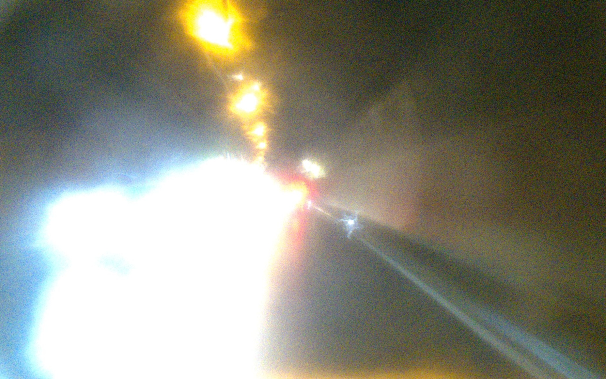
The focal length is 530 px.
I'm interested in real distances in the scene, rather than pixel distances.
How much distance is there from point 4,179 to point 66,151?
139 inches

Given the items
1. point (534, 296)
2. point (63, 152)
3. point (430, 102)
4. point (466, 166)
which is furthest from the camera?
point (63, 152)

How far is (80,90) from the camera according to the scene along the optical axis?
15.6 m

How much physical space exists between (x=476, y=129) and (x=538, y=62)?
2.94m

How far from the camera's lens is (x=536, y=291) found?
730 centimetres

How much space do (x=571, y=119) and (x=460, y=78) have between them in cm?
437

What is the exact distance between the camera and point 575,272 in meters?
6.77

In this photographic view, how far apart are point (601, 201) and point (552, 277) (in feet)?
4.73

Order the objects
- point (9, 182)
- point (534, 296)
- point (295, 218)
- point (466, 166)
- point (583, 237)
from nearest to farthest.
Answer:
point (583, 237) < point (534, 296) < point (466, 166) < point (9, 182) < point (295, 218)

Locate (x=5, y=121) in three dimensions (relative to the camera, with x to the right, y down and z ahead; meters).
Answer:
(-6.78, -1.47, 12.08)

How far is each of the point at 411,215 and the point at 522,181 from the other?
712 cm

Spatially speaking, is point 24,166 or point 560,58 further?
point 24,166

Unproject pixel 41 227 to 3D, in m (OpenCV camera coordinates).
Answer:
(-6.75, 0.93, 13.70)

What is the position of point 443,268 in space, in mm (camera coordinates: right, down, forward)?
(2428, 1308, 9080)

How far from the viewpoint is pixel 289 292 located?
794cm

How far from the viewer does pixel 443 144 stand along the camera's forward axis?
43.2 ft

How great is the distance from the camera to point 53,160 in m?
14.9

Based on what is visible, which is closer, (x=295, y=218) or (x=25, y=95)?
(x=25, y=95)

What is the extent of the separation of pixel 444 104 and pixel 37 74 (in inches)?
389

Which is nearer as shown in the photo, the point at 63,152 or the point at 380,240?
the point at 380,240

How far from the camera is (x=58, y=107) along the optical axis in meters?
15.0

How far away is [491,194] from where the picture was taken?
9.92m

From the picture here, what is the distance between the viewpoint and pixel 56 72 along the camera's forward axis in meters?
13.9
